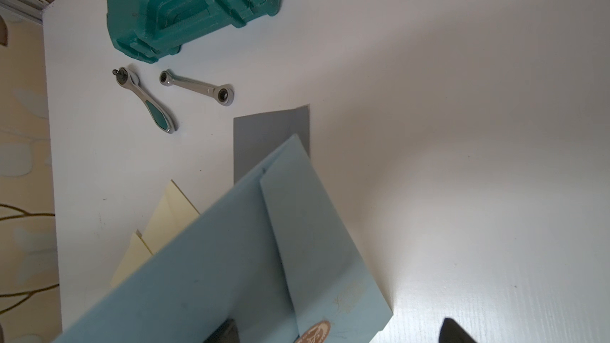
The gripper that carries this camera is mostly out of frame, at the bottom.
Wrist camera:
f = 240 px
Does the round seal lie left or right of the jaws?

Left.

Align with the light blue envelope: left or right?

Left.

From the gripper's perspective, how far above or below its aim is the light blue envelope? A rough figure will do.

1 in up.

